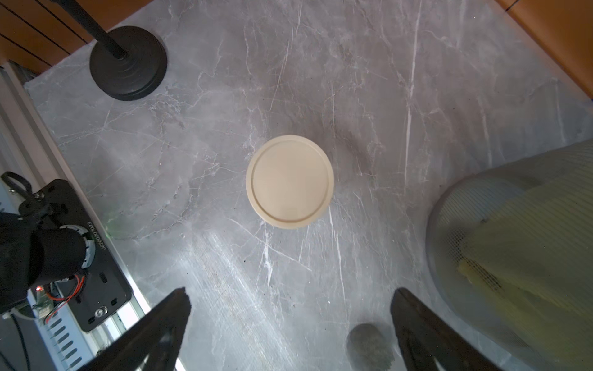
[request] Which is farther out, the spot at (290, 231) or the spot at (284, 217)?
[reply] The spot at (290, 231)
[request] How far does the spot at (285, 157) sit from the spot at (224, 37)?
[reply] 27.8 centimetres
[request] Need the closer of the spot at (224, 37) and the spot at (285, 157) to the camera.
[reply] The spot at (285, 157)
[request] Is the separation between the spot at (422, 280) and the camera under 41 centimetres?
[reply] Yes
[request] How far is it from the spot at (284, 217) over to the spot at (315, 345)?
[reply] 20.9 centimetres
